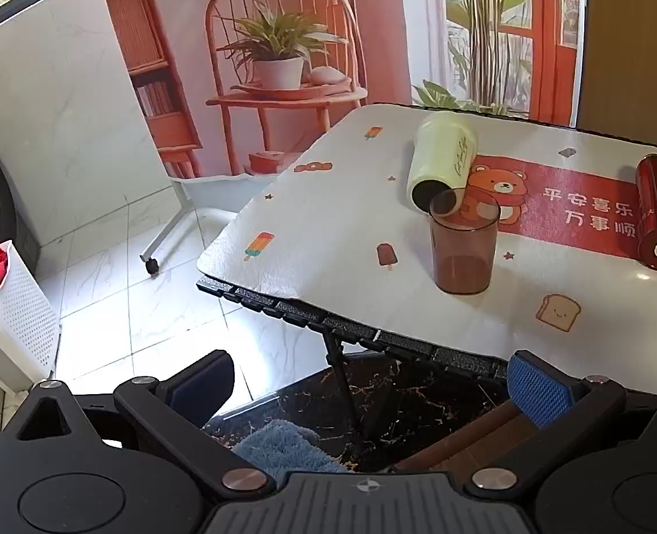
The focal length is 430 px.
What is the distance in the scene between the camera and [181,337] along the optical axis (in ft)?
3.65

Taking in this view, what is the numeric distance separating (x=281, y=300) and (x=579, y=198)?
0.41 metres

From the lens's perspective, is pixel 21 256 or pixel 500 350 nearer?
pixel 500 350

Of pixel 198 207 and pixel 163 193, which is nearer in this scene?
pixel 198 207

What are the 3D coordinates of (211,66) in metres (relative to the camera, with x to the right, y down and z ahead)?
(-0.325, -0.531, 1.021)

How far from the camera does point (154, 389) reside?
10.0 centimetres

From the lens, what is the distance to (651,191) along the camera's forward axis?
0.40 metres

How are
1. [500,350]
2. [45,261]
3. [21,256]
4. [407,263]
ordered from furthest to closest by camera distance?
[45,261] > [21,256] > [407,263] > [500,350]

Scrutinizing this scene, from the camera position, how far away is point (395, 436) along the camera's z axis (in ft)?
2.66

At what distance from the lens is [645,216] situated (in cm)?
38.3

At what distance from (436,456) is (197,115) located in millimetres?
1083

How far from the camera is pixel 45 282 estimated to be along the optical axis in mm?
1430

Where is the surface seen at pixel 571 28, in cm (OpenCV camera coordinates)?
(49.4, -49.7, 67.2)

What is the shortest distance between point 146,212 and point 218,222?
0.42 metres

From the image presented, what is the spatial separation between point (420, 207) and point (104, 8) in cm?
144.2

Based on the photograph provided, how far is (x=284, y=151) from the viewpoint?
3.793 feet

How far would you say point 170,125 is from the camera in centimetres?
119.7

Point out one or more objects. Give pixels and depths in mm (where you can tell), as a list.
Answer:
- folding table (318, 232): 533 mm
- pale yellow cup (441, 161): 483 mm
- brown see-through cup (463, 243)
- white laundry basket (6, 312)
